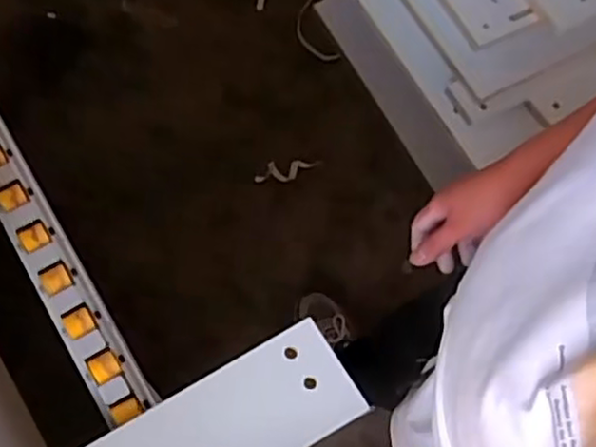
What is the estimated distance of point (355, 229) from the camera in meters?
1.62

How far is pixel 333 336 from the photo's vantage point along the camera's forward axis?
4.737 ft

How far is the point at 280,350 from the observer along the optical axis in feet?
1.94

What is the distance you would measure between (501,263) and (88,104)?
1486mm

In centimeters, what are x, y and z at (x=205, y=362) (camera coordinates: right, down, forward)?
(-20.8, 31.3, 145.0)

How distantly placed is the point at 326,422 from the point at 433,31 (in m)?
0.81

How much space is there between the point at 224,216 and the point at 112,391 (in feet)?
3.50

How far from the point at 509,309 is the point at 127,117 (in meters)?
1.47

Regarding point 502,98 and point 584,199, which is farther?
point 502,98

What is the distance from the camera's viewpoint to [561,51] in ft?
3.84

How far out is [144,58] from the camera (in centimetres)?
172.5

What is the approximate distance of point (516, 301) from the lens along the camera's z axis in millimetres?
354

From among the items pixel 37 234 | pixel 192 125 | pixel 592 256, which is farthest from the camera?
pixel 192 125

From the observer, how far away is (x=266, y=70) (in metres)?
1.78

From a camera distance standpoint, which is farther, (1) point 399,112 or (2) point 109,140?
(2) point 109,140

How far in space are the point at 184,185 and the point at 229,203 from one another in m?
0.12

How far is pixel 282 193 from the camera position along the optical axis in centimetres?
166.6

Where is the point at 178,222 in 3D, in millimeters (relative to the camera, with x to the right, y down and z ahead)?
(-294, -3, 1603)

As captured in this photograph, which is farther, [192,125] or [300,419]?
[192,125]

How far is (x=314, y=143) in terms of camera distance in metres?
1.72

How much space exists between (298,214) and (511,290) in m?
1.29

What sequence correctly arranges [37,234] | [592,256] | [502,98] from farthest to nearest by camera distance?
[502,98], [37,234], [592,256]

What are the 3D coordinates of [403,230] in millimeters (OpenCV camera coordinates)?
(239, 23, 1603)
